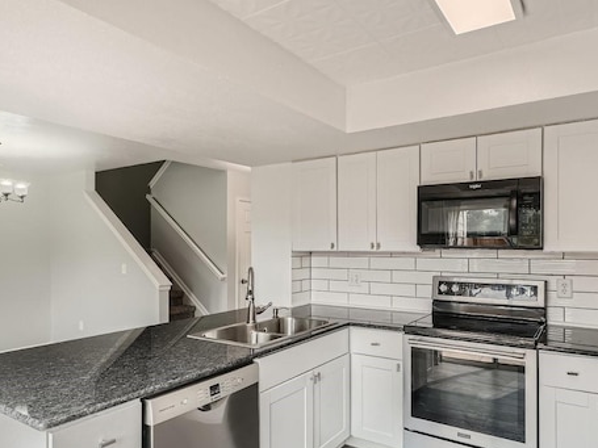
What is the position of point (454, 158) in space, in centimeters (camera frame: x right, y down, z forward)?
(103, -43, 272)

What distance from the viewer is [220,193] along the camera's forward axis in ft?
19.3

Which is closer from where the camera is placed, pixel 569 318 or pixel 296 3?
pixel 296 3

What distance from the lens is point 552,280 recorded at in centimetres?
255

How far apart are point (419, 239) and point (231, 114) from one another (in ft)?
4.66

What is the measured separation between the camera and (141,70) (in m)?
1.78

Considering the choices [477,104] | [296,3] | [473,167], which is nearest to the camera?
[296,3]

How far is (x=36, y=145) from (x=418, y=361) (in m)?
3.96

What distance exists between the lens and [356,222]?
3169 mm

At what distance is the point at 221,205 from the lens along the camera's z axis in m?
5.86

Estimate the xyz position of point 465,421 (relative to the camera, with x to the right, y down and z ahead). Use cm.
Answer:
(96, 113, 231)

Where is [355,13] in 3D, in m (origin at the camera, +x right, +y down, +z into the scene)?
(0.25, -0.89, 1.82)

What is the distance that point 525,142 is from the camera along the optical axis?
2.45m

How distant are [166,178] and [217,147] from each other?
393cm

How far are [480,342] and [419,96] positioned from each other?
1.41 m

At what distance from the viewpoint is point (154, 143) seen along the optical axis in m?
3.00

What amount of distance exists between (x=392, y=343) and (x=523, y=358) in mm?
798

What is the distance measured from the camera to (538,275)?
2.60m

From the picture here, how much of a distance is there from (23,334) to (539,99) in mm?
6479

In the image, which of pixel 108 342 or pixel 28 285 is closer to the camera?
pixel 108 342

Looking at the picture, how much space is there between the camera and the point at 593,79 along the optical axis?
1.84 metres

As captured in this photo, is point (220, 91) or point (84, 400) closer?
point (84, 400)

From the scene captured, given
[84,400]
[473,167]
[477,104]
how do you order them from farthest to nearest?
[473,167] → [477,104] → [84,400]
